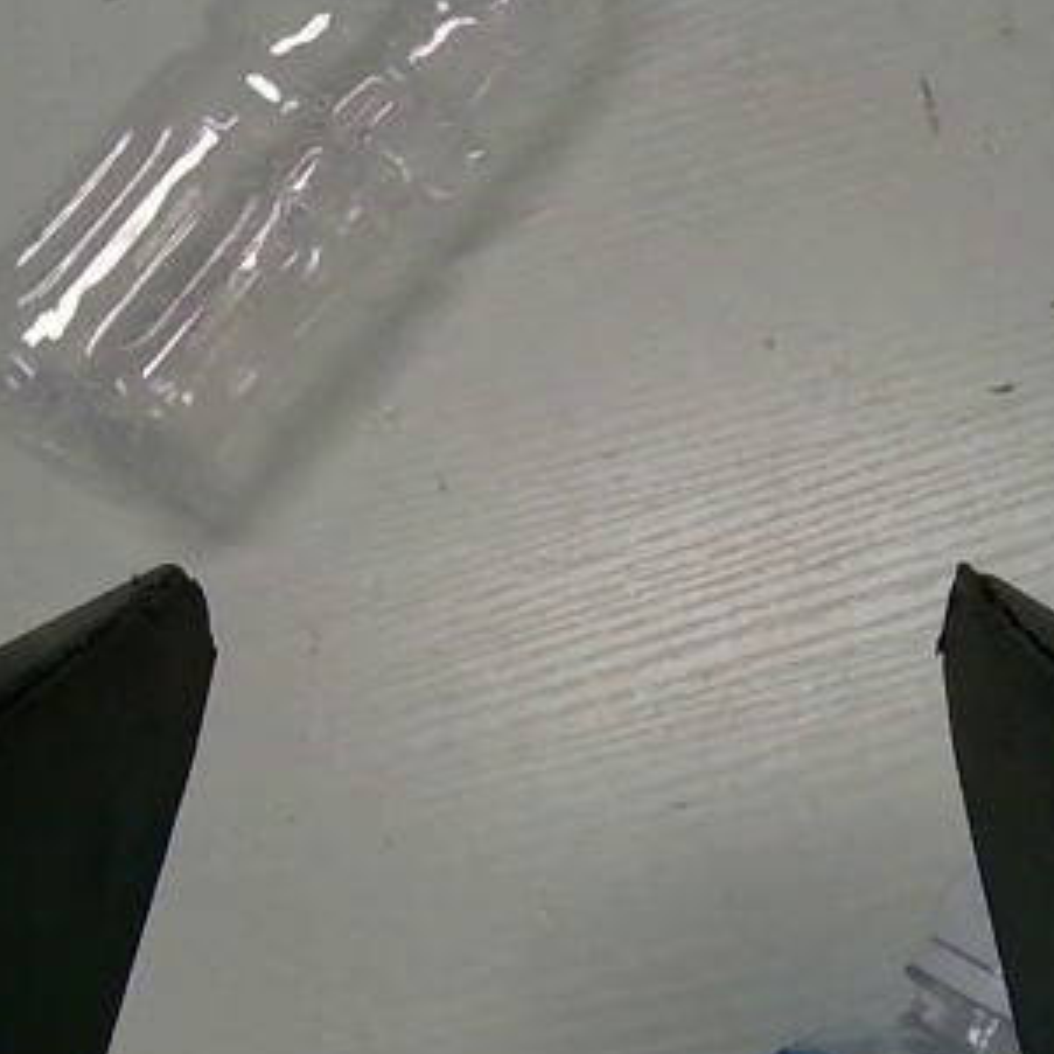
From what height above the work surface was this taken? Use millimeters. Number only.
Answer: 289
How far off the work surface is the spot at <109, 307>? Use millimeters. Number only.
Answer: 42
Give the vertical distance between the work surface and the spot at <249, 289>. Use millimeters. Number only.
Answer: 0
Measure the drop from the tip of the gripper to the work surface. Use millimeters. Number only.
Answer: 147
